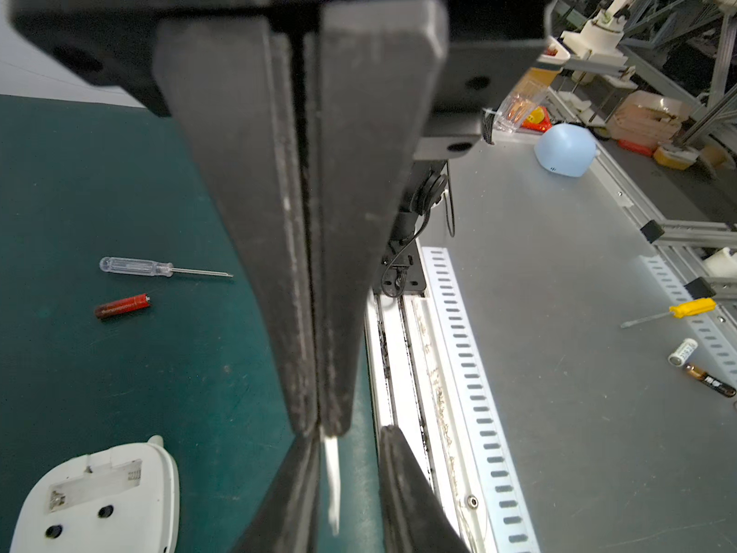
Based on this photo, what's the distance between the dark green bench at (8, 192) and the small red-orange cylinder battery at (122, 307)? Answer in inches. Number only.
9.7
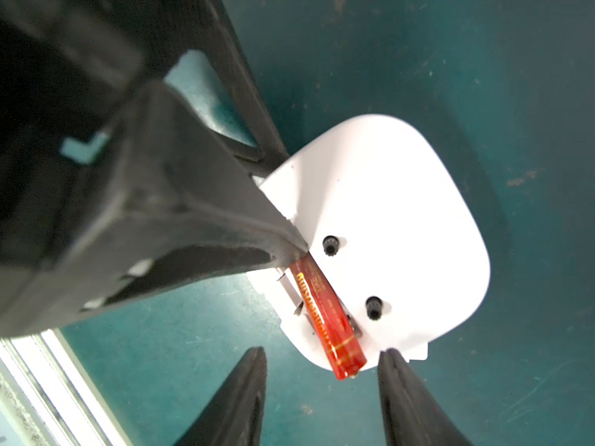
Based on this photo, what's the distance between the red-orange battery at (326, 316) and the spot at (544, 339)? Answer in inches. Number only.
5.1
